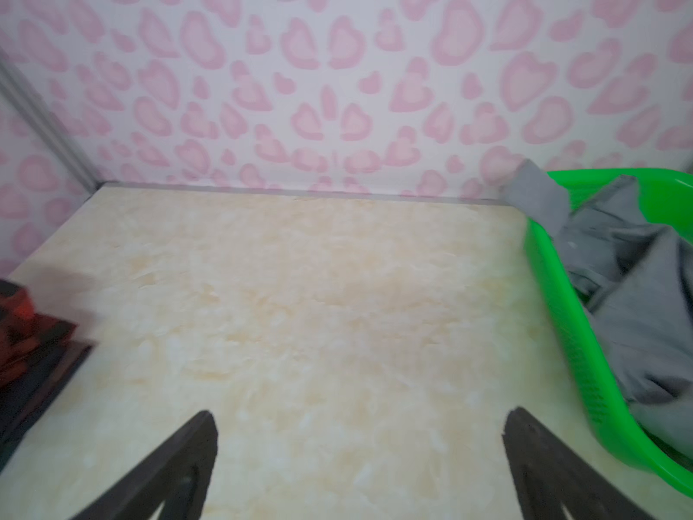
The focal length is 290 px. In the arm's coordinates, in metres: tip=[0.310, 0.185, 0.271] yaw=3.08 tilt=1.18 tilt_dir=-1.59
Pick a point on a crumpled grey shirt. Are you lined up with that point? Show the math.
Crumpled grey shirt: at (673, 324)
Where the gripper would land if lowered vertically: (377, 495)
Offset right in the image ≈ 0.336 m
Offset up in the image ≈ 0.135 m
Image right, in the arm's axes = (cos(yaw), sin(yaw)) = (cos(3.08), sin(3.08)) = (-0.998, 0.062)
Image up, in the arm's axes = (-sin(yaw), cos(yaw)) = (-0.062, -0.998)
Move = offset right × image right + offset up × image up = 0.336 × (-0.998, 0.062) + 0.135 × (-0.062, -0.998) = (-0.344, -0.114) m
New position = tip + move = (0.310, 0.185) + (-0.344, -0.114) = (-0.034, 0.071) m
Length of the move = √((-0.344)² + (-0.114)²) = 0.362 m
Lined up (within 0.02 m)? 0.362 ≥ 0.02, so no
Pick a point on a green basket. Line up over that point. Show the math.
Green basket: at (574, 337)
Where the gripper would land if lowered vertically: (377, 495)
Offset right in the image ≈ 0.211 m
Offset up in the image ≈ 0.115 m
Image right, in the arm's axes = (cos(yaw), sin(yaw)) = (cos(3.08), sin(3.08)) = (-0.998, 0.062)
Image up, in the arm's axes = (-sin(yaw), cos(yaw)) = (-0.062, -0.998)
Move = offset right × image right + offset up × image up = 0.211 × (-0.998, 0.062) + 0.115 × (-0.062, -0.998) = (-0.218, -0.102) m
New position = tip + move = (0.310, 0.185) + (-0.218, -0.102) = (0.092, 0.083) m
Length of the move = √((-0.218)² + (-0.102)²) = 0.241 m
Lined up before the move (within 0.02 m)? 0.241 ≥ 0.02, so no
